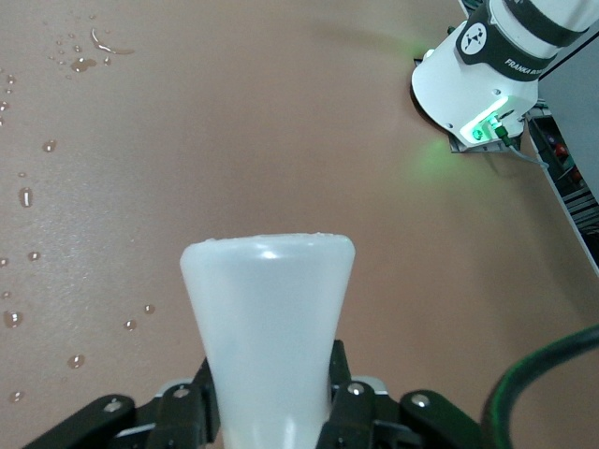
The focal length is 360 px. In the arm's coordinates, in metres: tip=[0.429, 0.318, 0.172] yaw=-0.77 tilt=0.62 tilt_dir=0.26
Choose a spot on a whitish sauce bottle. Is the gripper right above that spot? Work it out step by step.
Whitish sauce bottle: at (268, 328)
Spot straight below the gripper: (277, 357)
Offset right in the picture ≈ -0.016 m
Offset up in the picture ≈ 0.007 m
Picture right, in the arm's axes = (cos(yaw), sin(yaw)) = (cos(-0.77), sin(-0.77)) = (0.718, -0.696)
Picture up, in the arm's axes = (-sin(yaw), cos(yaw)) = (0.696, 0.718)
Move = offset right × picture right + offset up × picture up = -0.016 × (0.718, -0.696) + 0.007 × (0.696, 0.718) = (-0.007, 0.016) m
New position = tip + move = (0.429, 0.318) + (-0.007, 0.016) = (0.422, 0.334) m
Distance to move = √((-0.007)² + 0.016²) = 0.017 m
Lined up (within 0.02 m)? 0.017 < 0.02, so yes
